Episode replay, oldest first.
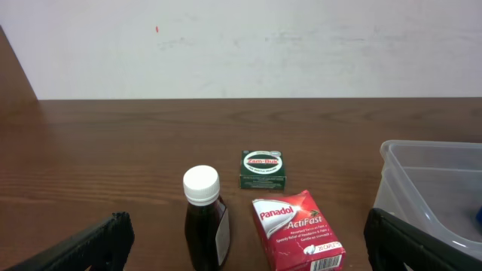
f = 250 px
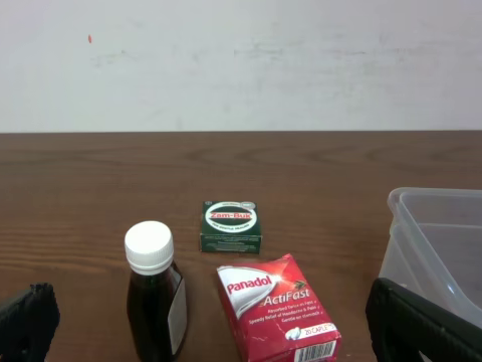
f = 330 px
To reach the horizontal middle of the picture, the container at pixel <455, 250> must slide left.
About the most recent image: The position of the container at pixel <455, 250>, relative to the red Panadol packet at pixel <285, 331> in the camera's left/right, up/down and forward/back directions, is 16 cm right, 5 cm up and 5 cm forward.
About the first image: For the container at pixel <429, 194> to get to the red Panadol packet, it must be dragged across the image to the left.
